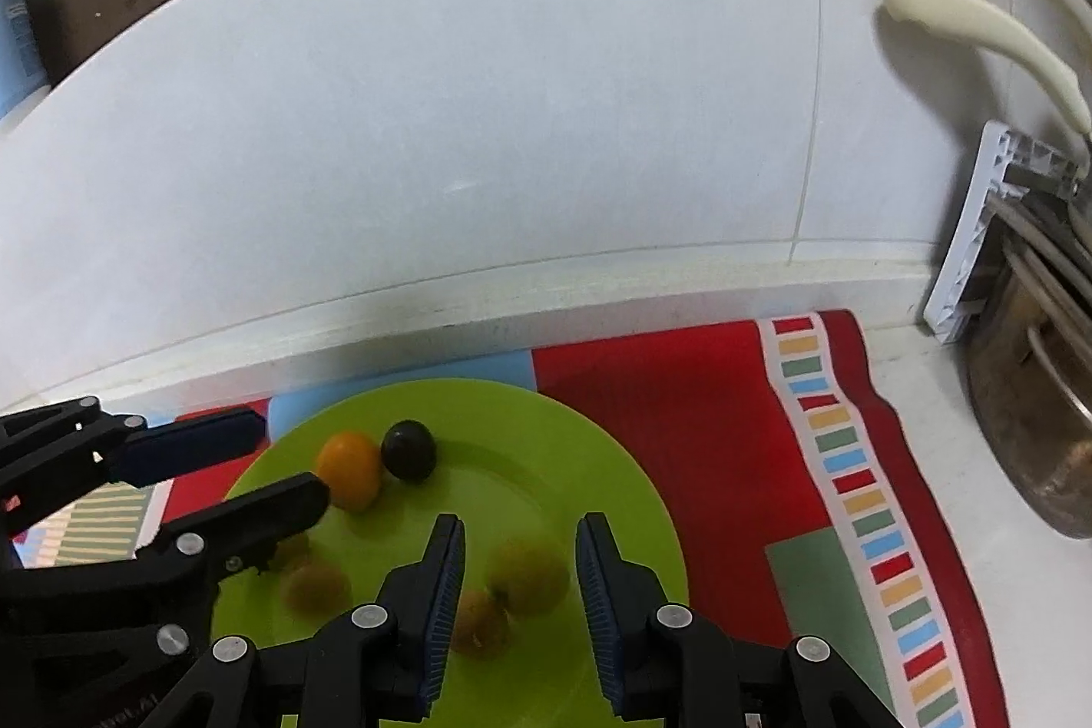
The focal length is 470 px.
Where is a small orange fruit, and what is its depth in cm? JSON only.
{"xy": [349, 462], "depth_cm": 20.1}
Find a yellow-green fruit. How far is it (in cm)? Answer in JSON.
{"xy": [527, 574], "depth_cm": 16.0}
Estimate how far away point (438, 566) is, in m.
0.095
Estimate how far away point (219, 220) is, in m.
0.192
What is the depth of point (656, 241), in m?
0.228
